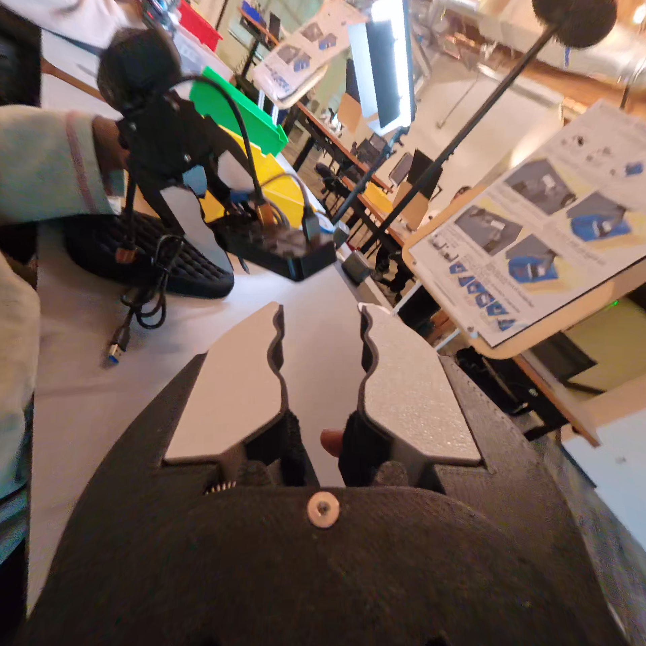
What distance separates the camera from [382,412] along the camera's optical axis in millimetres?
73

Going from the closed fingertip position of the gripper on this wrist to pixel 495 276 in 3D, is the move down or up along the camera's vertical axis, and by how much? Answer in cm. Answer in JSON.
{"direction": "up", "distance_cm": 8.4}

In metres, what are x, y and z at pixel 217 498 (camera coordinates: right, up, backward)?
(-0.020, -0.033, -0.051)

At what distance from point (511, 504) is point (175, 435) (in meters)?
0.076

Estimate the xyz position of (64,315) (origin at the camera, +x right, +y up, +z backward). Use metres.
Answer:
(-0.229, 0.006, -0.240)

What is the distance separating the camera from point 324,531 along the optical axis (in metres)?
0.047

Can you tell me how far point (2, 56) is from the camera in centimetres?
61.6

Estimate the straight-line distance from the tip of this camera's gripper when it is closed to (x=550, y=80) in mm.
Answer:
5844

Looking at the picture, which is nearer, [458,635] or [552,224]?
[458,635]

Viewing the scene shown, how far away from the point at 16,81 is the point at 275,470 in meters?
1.085

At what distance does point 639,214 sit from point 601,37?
1.475m

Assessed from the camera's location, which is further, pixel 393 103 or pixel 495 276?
pixel 393 103

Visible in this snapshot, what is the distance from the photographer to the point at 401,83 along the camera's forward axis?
75.9 cm

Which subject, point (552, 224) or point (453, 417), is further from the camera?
point (552, 224)

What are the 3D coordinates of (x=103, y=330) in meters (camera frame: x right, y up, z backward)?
(-0.205, -0.007, -0.253)

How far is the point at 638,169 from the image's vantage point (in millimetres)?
463

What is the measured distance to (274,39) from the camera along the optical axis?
131.20 inches

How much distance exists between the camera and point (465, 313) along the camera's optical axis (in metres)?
0.545

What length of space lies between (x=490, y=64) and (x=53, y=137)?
5.347 m

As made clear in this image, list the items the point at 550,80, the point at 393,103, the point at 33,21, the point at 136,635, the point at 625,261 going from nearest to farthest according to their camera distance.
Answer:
the point at 136,635, the point at 625,261, the point at 33,21, the point at 393,103, the point at 550,80

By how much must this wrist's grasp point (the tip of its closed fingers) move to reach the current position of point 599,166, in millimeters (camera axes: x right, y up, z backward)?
(503, 276, -348)

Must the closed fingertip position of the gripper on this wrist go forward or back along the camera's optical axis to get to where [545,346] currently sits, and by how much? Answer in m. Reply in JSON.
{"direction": "forward", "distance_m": 1.920}

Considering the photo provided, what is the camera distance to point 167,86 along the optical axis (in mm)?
181

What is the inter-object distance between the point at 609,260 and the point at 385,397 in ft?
1.987

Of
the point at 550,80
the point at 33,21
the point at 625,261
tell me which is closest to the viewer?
the point at 625,261

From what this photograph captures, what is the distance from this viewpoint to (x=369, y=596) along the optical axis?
4.0 cm

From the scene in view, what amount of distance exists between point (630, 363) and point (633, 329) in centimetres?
64.2
